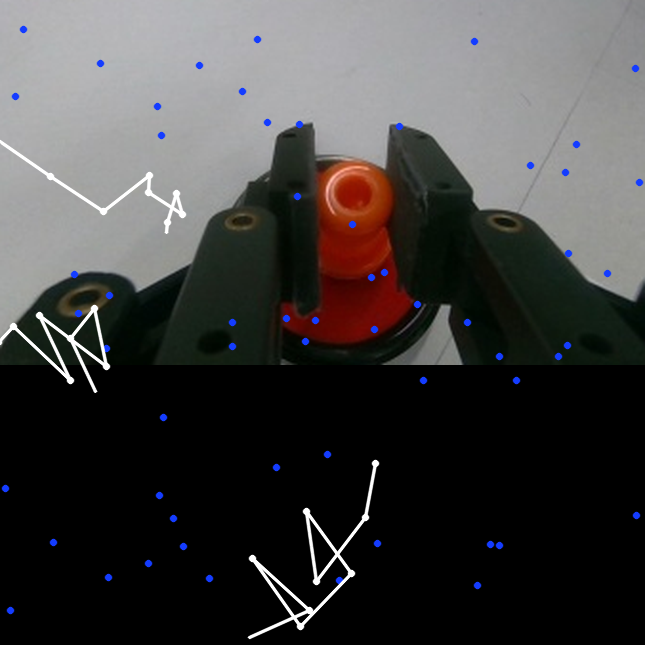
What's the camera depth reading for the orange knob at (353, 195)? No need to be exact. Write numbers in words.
Ten centimetres.
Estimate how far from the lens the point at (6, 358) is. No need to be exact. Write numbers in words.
Five centimetres.
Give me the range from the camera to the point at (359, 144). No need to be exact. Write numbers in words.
Sixteen centimetres.
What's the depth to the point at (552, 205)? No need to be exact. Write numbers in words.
Fifteen centimetres.
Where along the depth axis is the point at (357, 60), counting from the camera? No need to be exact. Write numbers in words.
Eighteen centimetres.
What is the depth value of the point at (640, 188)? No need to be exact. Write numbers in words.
Sixteen centimetres.
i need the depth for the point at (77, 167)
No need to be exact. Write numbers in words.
Fourteen centimetres.
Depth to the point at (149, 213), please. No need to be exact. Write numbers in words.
Fourteen centimetres.
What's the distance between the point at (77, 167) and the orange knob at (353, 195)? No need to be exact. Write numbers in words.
Ten centimetres.
